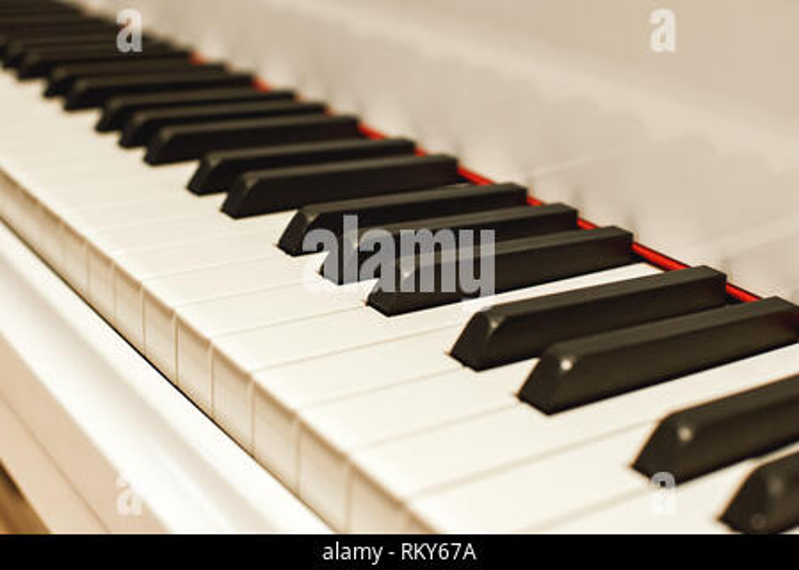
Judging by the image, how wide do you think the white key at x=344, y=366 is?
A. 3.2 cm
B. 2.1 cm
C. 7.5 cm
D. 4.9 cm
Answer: B.
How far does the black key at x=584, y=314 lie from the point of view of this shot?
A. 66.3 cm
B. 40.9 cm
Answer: B.
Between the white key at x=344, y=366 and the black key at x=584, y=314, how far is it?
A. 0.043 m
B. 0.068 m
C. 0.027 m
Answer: B.
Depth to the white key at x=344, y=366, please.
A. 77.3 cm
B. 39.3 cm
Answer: B.
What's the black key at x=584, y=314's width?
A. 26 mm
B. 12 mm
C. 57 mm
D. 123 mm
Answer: B.
